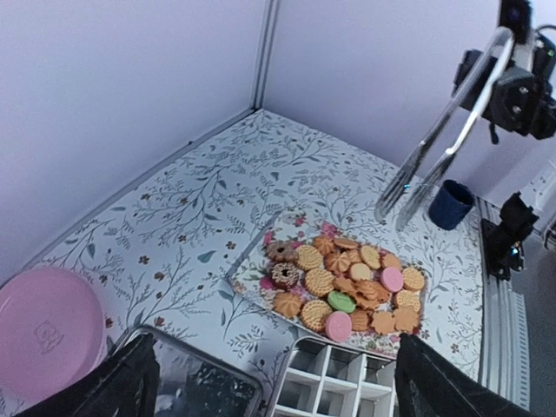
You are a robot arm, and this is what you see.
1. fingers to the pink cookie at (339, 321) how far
Something like 31.6 centimeters.
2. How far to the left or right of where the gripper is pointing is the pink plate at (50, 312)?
Close to 31.3 centimeters to the left.
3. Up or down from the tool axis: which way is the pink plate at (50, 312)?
In the gripper's frame, pointing straight at the pink plate at (50, 312) requires the gripper to move down.
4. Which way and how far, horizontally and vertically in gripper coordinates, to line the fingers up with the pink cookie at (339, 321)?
It's 8.6 centimeters to the right and 22.0 centimeters down.
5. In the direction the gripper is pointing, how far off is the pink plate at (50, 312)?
Roughly 15.4 centimeters.
